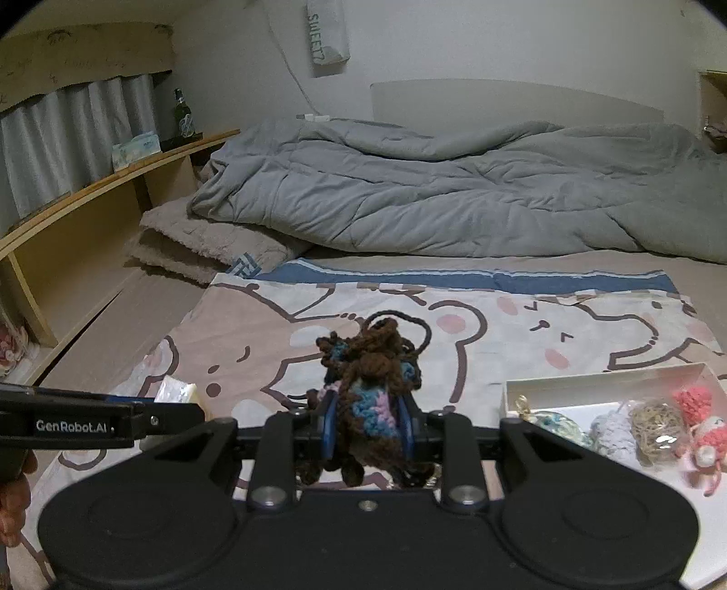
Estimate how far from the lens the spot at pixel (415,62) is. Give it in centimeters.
94.0 cm
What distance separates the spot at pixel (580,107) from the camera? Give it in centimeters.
86.9 cm
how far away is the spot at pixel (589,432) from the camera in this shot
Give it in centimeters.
31.2 cm
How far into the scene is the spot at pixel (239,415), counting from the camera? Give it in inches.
16.0 in
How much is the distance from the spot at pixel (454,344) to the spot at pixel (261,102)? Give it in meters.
1.237 m
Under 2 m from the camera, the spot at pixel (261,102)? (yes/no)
yes
